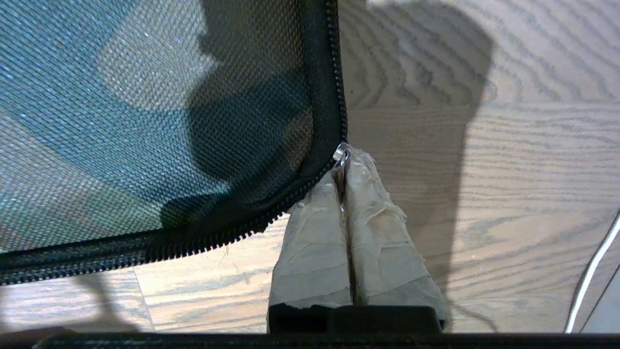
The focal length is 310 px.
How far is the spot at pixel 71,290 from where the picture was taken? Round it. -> Maybe 30 cm.
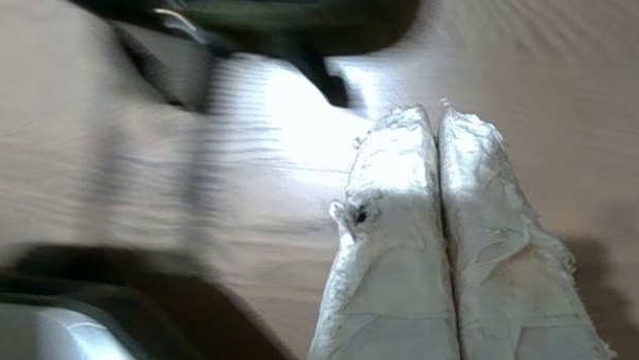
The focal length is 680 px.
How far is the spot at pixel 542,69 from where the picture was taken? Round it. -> Maybe 64 cm.
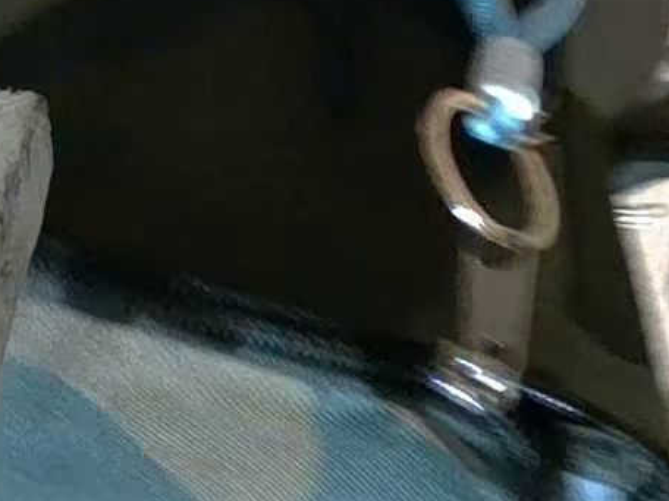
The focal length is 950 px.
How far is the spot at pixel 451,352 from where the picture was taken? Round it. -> Maybe 15 cm.
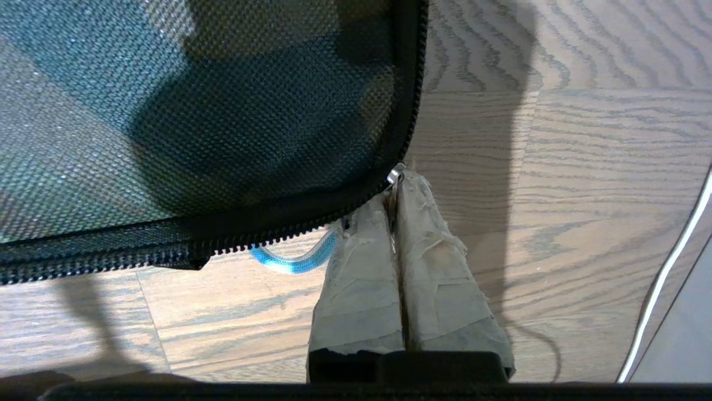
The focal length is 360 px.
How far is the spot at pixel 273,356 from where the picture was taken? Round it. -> Maybe 35 cm.
